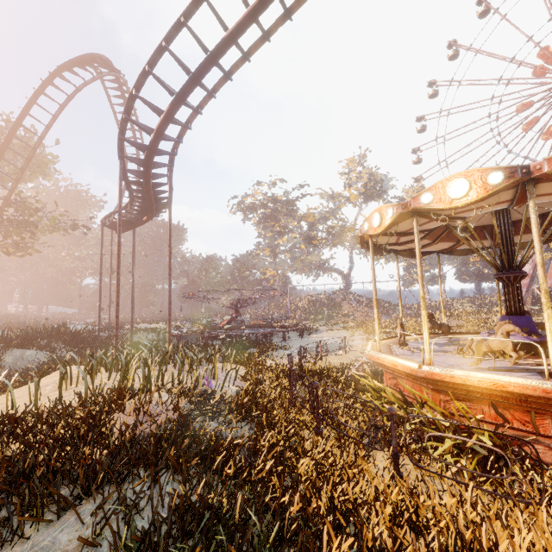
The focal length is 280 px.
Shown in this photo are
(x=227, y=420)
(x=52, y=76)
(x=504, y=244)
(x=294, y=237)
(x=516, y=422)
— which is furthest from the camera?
(x=294, y=237)

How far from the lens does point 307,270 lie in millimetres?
65875

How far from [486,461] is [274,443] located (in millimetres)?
3980

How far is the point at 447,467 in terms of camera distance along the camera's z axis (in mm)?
5113

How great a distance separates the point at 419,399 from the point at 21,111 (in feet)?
90.2

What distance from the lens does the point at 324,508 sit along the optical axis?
3.63 meters

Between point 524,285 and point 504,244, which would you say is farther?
point 524,285

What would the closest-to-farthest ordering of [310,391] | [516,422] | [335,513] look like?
[335,513] → [516,422] → [310,391]

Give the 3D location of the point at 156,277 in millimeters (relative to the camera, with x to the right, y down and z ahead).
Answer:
(-32217, 349, 74438)

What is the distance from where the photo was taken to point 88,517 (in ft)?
9.97

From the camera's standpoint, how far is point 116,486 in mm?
3236

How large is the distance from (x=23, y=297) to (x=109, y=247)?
2504 centimetres

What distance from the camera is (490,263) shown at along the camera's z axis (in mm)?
7824

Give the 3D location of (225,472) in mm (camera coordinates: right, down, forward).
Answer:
(-714, 2778, 3908)

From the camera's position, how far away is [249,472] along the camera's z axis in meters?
4.06

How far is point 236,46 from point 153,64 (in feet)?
9.73

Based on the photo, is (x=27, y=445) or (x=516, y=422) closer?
(x=27, y=445)

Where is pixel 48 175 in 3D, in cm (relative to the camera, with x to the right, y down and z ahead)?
(-2147, -949, 2608)

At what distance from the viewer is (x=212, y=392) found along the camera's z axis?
7.60m

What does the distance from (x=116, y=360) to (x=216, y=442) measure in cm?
887

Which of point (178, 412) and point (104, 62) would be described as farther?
point (104, 62)

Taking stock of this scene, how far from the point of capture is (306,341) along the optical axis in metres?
21.0

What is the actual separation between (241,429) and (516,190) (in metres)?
7.49
